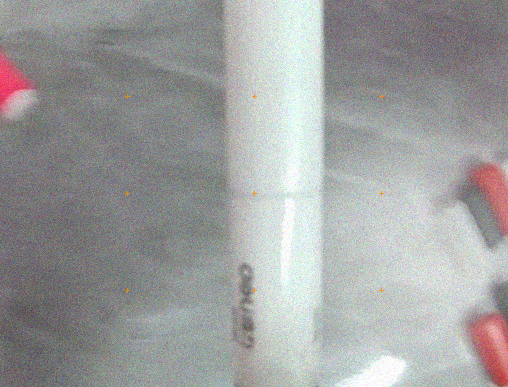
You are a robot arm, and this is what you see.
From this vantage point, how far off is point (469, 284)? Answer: As far as I can tell, point (469, 284) is 23.9 cm from the camera.
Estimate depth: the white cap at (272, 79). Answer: The distance between the lens and the white cap at (272, 79) is 7.2 cm.
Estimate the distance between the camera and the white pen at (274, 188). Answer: The white pen at (274, 188) appears at a camera distance of 7.3 cm.
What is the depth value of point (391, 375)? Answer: In camera coordinates, point (391, 375) has a depth of 21.7 cm.
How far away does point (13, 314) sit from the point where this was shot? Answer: Point (13, 314) has a depth from the camera of 17.6 cm.
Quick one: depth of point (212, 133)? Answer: The depth of point (212, 133) is 21.5 cm.
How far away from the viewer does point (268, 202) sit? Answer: Looking through the camera, point (268, 202) is about 7.4 cm away.
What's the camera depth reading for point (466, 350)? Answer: Point (466, 350) lies at roughly 23.1 cm from the camera.
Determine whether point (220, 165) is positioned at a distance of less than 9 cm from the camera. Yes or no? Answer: No.
